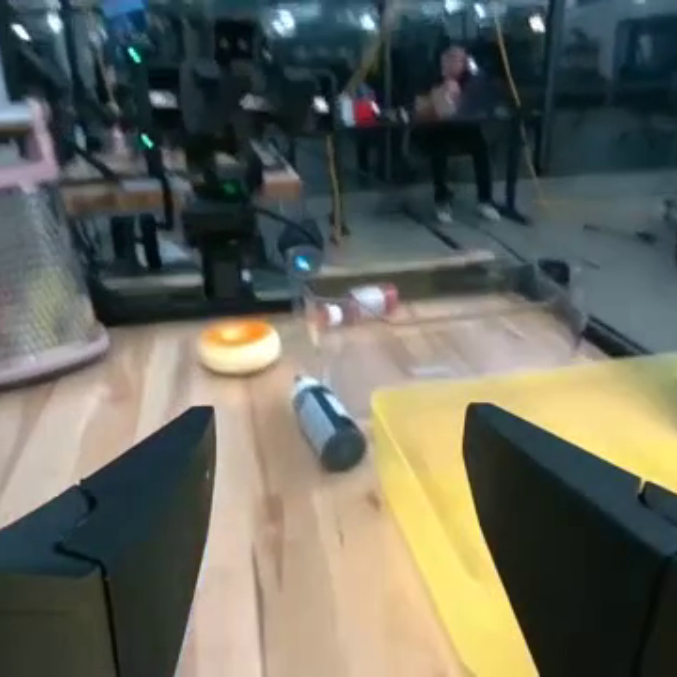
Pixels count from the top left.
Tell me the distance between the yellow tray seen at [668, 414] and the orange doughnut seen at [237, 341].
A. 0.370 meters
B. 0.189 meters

A. 0.370 meters

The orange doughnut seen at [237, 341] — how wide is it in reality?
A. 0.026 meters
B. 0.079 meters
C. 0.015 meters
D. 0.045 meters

B. 0.079 meters

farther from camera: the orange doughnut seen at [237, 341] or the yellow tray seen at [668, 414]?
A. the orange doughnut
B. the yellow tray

A. the orange doughnut

